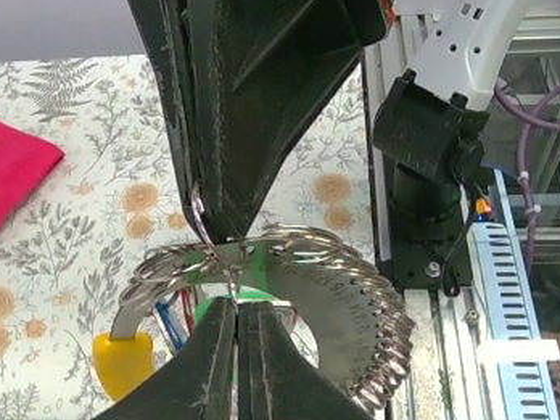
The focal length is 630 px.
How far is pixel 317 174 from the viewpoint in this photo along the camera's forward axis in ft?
2.201

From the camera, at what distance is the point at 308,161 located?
0.682 m

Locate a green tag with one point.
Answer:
(250, 295)

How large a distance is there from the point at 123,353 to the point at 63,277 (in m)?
0.474

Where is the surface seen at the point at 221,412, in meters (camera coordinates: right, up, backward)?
(-0.008, -0.026, -0.079)

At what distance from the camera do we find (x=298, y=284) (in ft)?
0.530

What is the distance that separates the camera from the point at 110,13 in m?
0.834

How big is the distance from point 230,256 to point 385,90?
24.58 inches

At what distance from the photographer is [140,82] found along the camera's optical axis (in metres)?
0.784

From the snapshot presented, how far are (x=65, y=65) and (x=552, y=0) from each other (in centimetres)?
62.7

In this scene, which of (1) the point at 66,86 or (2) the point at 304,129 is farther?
(1) the point at 66,86

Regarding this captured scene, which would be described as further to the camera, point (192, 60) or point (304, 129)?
point (304, 129)

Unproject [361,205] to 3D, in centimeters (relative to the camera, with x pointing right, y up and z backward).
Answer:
(8.1, 0.4, -64.0)

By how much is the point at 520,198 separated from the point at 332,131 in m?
0.211

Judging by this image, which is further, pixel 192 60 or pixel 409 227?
pixel 409 227

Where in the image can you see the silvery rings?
(214, 263)

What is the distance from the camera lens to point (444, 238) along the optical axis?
0.593m

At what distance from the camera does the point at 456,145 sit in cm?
51.3

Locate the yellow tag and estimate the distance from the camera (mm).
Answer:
(124,366), 165 mm

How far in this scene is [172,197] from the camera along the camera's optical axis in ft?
2.175
